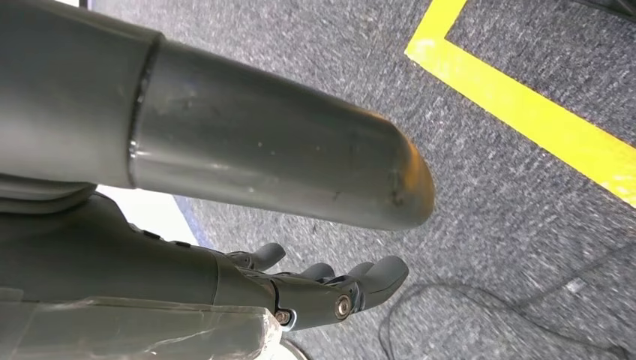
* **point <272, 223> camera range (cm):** 114.9
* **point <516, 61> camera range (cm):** 56.9
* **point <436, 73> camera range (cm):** 67.5
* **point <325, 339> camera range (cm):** 102.3
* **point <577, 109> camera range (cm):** 51.8
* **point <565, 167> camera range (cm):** 53.8
